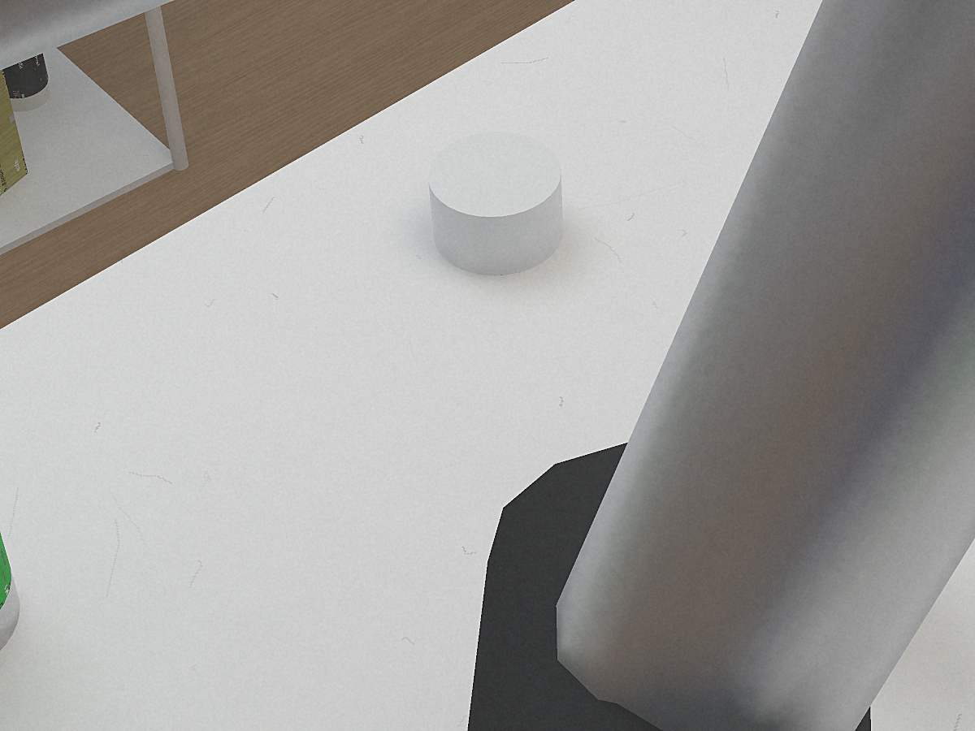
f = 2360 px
Find the depth of the spot at <475, 214>. Answer: 84.1 cm
Say which is more distant from the camera: the spot at <90, 183> or the spot at <807, 592>. Answer: The spot at <90, 183>
Which is further off, the spot at <449, 220> or the spot at <93, 683>? Answer: The spot at <449, 220>
Which is further off, the spot at <383, 599> or the spot at <785, 193>? Answer: The spot at <383, 599>
Straight-line distance, the spot at <449, 220> to the spot at <807, 592>? Answer: 39.7 cm
How distant is the spot at <475, 214> from the spot at <383, 599>? Answer: 15.9 cm
Estimate the real-world distance between the spot at <93, 683> and the spot at <90, 183>. Answer: 135.6 cm
